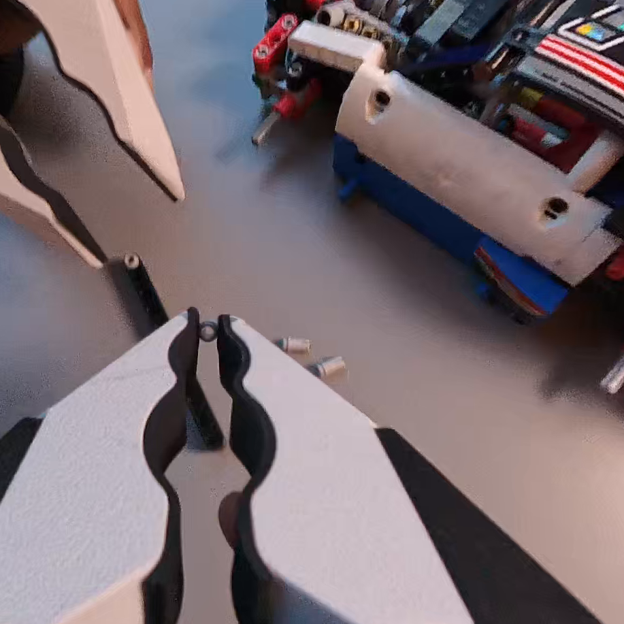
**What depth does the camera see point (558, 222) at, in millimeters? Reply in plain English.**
The depth of point (558, 222) is 185 millimeters.

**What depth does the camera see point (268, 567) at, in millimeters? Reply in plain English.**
The depth of point (268, 567) is 68 millimeters.

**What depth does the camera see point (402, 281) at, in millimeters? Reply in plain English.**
The depth of point (402, 281) is 222 millimeters.

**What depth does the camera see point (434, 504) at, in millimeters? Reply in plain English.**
The depth of point (434, 504) is 82 millimeters.

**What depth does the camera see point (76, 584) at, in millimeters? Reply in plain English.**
The depth of point (76, 584) is 60 millimeters.

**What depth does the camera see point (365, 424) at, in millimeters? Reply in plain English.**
The depth of point (365, 424) is 97 millimeters.

